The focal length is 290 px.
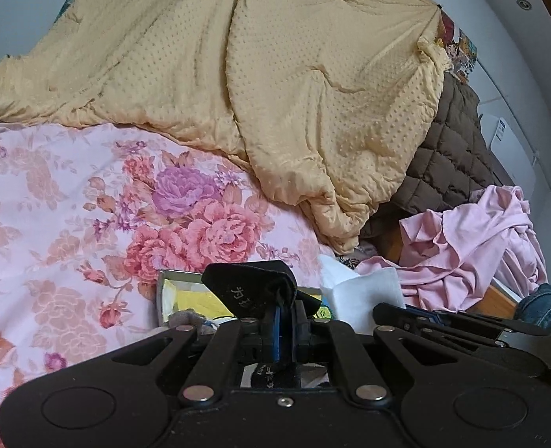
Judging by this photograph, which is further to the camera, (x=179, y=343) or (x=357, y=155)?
(x=357, y=155)

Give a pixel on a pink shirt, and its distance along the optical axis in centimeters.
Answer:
(475, 242), 51.4 centimeters

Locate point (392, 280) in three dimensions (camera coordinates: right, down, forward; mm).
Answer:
(94, 45, 223)

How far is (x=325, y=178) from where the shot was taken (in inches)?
25.07

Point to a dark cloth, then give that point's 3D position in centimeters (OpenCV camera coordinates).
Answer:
[255, 287], at (-1.1, 3.5, 16.0)

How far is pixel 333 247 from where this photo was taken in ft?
2.367

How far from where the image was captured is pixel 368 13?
0.909m

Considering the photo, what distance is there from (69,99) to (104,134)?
146 mm

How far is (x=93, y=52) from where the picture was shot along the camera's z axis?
58.0cm

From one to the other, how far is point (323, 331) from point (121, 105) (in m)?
0.614

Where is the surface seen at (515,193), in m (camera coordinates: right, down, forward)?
(0.694, -0.099, 0.642)

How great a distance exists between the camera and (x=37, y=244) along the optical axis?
0.260 m

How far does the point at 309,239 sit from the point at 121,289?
426 millimetres

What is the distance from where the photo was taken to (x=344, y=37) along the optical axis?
2.874 feet

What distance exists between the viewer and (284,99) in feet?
2.628

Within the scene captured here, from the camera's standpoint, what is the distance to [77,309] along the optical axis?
0.247 meters

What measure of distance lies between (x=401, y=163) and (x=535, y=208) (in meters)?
2.304

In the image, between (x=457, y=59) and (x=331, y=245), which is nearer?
(x=331, y=245)

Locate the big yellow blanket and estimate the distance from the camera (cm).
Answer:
[282,84], 80.8 cm

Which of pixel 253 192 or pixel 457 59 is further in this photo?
pixel 457 59

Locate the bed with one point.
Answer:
(46,210)
